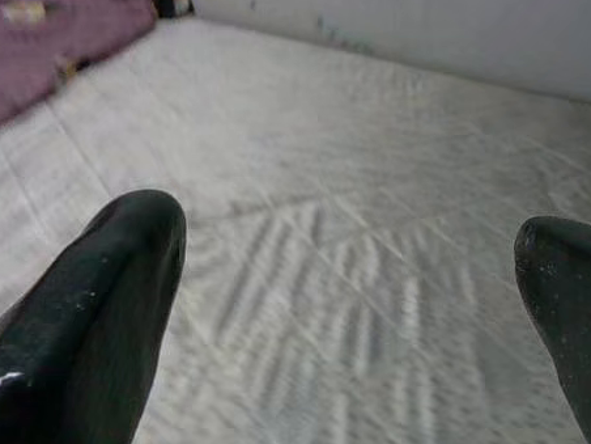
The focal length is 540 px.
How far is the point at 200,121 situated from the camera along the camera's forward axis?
3.099 ft

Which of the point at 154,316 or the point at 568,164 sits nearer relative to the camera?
the point at 154,316

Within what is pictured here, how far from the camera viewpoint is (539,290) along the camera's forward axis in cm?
9.5

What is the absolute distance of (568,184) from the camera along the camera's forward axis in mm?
961

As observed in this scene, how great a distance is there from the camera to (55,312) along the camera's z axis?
0.064 m

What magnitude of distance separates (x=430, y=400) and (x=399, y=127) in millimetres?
641

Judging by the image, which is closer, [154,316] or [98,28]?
[154,316]

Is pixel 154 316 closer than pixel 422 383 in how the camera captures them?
Yes

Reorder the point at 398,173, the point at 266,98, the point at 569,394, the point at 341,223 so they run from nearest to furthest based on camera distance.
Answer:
the point at 569,394 → the point at 341,223 → the point at 398,173 → the point at 266,98

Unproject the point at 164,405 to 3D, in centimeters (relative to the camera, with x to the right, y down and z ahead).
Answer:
(-11.7, 16.3, 48.8)

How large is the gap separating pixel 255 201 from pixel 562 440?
1.560 feet

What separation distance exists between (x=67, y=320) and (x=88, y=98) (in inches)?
38.68

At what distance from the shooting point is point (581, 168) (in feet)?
3.354

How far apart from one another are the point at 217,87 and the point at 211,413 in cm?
74.8

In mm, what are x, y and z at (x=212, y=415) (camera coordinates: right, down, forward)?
(-74, 172, 486)

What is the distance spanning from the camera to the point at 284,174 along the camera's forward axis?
839 millimetres

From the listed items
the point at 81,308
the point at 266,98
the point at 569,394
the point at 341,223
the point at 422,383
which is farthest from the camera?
the point at 266,98

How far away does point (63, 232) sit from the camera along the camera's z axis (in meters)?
0.658

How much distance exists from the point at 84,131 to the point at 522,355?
716 mm

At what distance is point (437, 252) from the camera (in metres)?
0.732

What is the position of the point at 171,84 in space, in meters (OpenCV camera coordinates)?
(-0.246, -0.275, 1.061)

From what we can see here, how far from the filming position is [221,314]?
0.584m

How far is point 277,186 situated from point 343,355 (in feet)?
1.060
